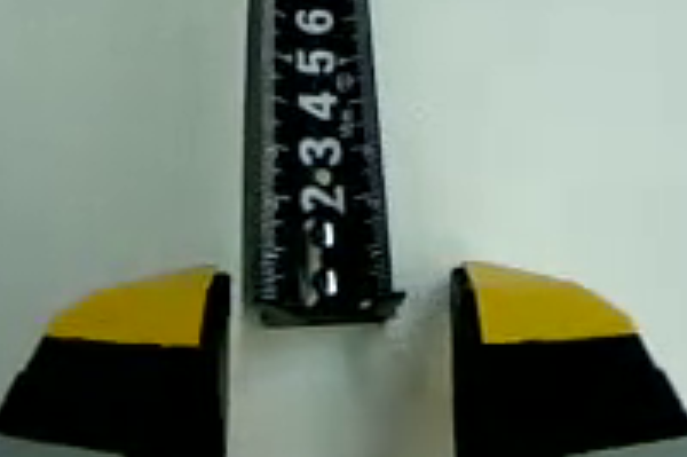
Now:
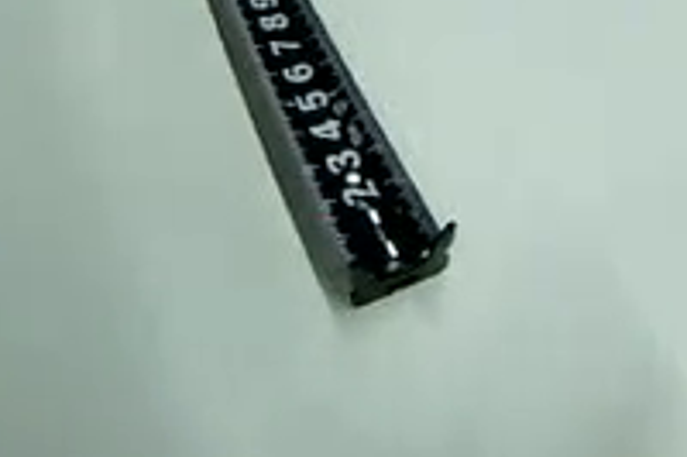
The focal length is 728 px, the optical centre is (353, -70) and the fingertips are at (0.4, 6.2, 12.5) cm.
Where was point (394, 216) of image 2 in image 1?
[349, 245]
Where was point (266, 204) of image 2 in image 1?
[221, 165]
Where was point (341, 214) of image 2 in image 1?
[288, 219]
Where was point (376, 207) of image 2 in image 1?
[334, 224]
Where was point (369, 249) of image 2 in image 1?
[295, 275]
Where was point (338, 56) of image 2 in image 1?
[366, 16]
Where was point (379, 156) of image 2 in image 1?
[363, 161]
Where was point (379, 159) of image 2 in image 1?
[361, 165]
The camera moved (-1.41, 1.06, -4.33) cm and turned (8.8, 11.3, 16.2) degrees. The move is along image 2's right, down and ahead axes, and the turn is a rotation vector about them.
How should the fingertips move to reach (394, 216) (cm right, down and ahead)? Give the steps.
Same point in image 1: (349, 245)
Lens distortion: large, but it has little effect on this depth
Without the rotation = (349, 245) rotated by (-8.8, -11.3, -16.2) degrees = (313, 399)
Parallax in y = 399 - 216 = 183 px
Pixels from centre = 399 - (-70) = 469 px
Depth = (focal length * move down - pixels from centre * move ahead) / parallax = (728 * 1.06 - 469 * (-4.33)) / 183 = (771.68 - (-2030.77)) / 183 = 2802.45 / 183 = 15.3 cm
Right of the camera: about 0.9 cm
Down from the camera: about 6.4 cm
Offset = (right, down, depth) - fingertips = (0.9, 6.4, 15.3) - (0.4, 6.2, 12.5) = (0.5, 0.2, 2.8) cm
Between the fingers? no
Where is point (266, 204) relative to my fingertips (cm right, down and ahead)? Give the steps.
Same point in image 1: (221, 165)
Lens distortion: large, but it has little effect on this depth
Without the rotation = (221, 165) rotated by (-8.8, -11.3, -16.2) degrees = (150, 364)
Parallax in y = 364 - 204 = 160 px
Pixels from centre = 364 - (-70) = 434 px
Depth = (focal length * move down - pixels from centre * move ahead) / parallax = (728 * 1.06 - 434 * (-4.33)) / 160 = (771.68 - (-1879.22)) / 160 = 2650.9 / 160 = 16.6 cm
Right of the camera: about -2.1 cm
Down from the camera: about 6.6 cm
Offset = (right, down, depth) - fingertips = (-2.1, 6.6, 16.6) - (0.4, 6.2, 12.5) = (-2.5, 0.4, 4.1) cm
Between the fingers? no
